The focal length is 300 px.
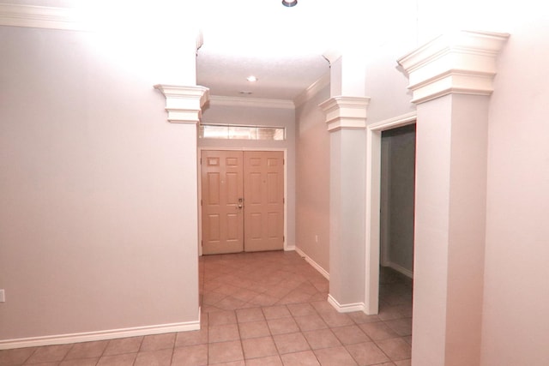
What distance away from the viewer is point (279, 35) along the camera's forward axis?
304cm

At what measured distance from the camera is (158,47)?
2699mm

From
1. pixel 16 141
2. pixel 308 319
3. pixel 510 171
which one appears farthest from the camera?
pixel 308 319

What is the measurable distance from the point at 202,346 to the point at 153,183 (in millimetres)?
1531

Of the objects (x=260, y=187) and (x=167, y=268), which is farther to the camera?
(x=260, y=187)

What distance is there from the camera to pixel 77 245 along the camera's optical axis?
266 centimetres

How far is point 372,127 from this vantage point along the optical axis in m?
3.02

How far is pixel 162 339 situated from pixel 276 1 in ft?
10.3

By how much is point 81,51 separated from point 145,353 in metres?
2.68

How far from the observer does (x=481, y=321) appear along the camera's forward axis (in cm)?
181

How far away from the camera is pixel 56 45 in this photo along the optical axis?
8.37ft

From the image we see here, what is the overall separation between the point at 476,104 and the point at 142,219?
2.73 metres

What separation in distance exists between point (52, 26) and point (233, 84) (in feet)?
8.06

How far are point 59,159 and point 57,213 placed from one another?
0.48 meters

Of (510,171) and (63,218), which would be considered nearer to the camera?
(510,171)

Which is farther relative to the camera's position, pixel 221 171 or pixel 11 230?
pixel 221 171

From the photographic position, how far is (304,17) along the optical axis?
269 cm

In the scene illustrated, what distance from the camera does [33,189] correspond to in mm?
2566

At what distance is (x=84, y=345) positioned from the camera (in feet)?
8.70

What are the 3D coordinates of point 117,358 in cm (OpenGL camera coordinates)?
(-130, -146, -246)

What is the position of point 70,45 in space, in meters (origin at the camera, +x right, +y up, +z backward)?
(-1.77, 1.19, -2.57)

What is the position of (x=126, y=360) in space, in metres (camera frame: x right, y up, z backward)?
(-1.21, -1.46, -2.43)

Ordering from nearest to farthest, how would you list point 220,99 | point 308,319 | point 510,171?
1. point 510,171
2. point 308,319
3. point 220,99
